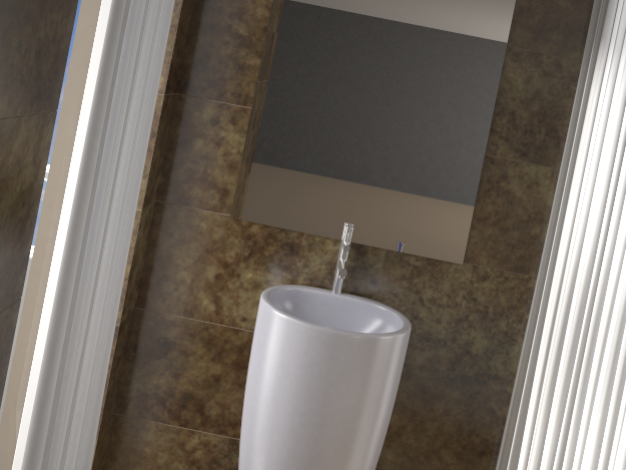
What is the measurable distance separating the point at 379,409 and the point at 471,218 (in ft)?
2.22

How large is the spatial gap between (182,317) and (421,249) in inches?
31.9

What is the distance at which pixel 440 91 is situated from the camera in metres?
2.75

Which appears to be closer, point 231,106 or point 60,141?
point 60,141

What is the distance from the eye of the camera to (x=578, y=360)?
2877 millimetres

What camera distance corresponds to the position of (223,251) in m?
2.88

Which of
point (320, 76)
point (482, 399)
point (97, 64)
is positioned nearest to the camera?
point (97, 64)

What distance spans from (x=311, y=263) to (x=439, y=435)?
0.70 metres

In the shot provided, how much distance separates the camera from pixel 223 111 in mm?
2791

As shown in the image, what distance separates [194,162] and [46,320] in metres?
0.65

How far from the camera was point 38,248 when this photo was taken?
8.66 feet

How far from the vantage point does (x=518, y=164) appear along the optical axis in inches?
110

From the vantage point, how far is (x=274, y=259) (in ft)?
9.44

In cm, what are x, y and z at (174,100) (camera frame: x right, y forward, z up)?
(-45, 278, 43)

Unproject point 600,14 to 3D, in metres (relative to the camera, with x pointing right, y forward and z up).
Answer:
(0.91, 2.67, 0.69)

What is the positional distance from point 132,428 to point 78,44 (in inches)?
50.3

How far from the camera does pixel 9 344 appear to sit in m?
1.67

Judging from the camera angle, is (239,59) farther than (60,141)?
Yes

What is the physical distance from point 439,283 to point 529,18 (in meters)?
0.90

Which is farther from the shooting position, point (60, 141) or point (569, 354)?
point (569, 354)

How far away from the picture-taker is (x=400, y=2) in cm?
270

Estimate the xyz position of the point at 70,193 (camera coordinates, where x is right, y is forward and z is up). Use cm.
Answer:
(-72, 260, 12)

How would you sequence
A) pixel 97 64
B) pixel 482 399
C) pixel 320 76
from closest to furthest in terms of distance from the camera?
1. pixel 97 64
2. pixel 320 76
3. pixel 482 399
